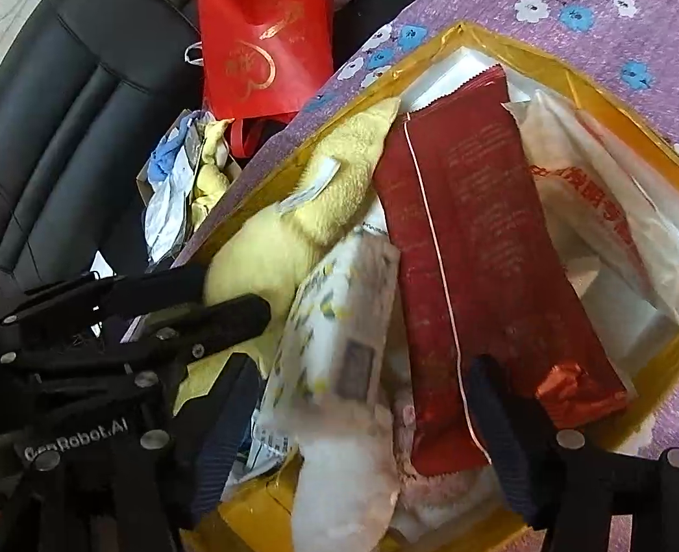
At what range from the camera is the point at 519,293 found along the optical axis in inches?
4.85

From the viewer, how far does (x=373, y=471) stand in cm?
14.2

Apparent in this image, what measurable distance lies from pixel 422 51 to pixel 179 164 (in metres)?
0.65

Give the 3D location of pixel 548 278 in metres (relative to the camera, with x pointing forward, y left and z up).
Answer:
(0.118, -0.068, -0.002)

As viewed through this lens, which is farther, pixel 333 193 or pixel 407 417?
pixel 333 193

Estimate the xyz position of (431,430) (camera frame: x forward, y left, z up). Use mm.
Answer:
(136, -33, -57)

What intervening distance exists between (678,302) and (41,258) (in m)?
1.17

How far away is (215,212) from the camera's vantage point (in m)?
0.26

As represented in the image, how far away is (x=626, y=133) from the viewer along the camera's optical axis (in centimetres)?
12.8

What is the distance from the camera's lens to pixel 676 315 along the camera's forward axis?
97 mm

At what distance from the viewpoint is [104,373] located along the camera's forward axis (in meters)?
0.11

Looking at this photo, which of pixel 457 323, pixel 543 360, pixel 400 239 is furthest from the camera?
pixel 400 239

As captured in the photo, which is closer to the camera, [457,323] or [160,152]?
[457,323]

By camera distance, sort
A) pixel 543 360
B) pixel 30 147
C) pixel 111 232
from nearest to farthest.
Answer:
pixel 543 360 < pixel 30 147 < pixel 111 232

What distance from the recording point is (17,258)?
2.657 ft

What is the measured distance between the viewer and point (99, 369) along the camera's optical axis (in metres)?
0.11

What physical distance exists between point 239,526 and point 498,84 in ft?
0.80

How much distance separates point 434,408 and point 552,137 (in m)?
0.11

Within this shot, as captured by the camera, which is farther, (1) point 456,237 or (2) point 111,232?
(2) point 111,232

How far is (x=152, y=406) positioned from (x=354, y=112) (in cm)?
16.1

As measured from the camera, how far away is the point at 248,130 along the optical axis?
0.65 meters

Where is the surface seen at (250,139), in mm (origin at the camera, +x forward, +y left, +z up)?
(668, 159, 240)

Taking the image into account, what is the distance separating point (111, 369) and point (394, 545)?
15.6 centimetres
